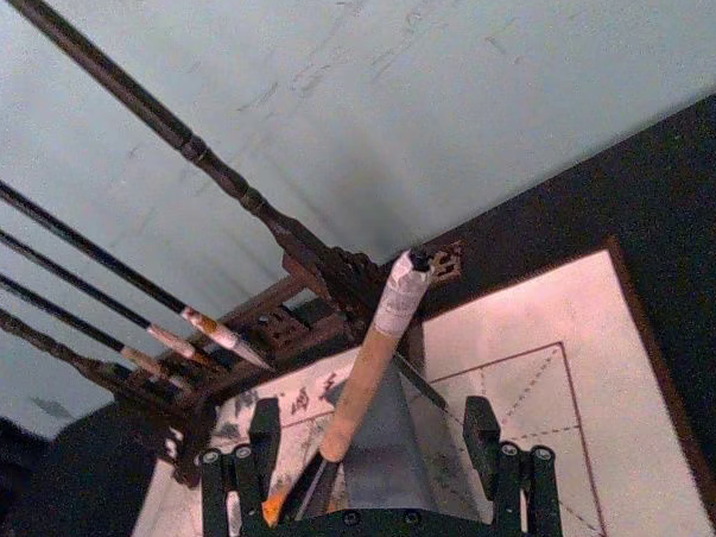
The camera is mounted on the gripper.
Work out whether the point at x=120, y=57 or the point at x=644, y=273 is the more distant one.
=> point at x=120, y=57
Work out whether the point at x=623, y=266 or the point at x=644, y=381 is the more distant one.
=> point at x=623, y=266
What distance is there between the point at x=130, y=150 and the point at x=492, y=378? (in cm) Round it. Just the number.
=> 34
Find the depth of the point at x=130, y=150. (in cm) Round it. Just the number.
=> 39
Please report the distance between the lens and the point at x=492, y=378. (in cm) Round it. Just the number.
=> 28
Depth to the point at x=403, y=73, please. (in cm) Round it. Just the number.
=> 32
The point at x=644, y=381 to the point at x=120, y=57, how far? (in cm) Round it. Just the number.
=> 38
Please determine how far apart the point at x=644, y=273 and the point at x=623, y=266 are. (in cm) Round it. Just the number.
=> 1
